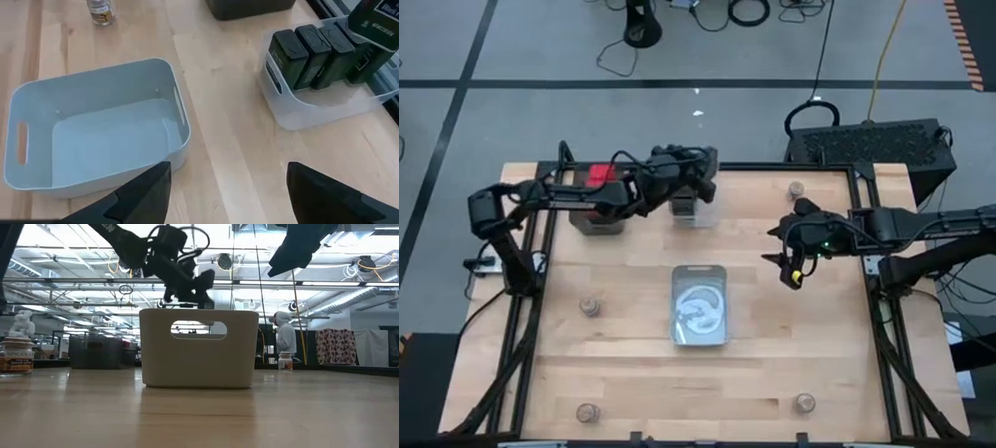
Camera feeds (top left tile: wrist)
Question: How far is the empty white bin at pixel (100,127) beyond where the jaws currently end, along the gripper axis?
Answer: 237 millimeters

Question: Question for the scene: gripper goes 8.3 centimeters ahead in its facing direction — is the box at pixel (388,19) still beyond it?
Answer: yes

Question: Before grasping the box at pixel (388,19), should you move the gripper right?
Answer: yes

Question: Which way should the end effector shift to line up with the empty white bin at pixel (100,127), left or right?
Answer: left

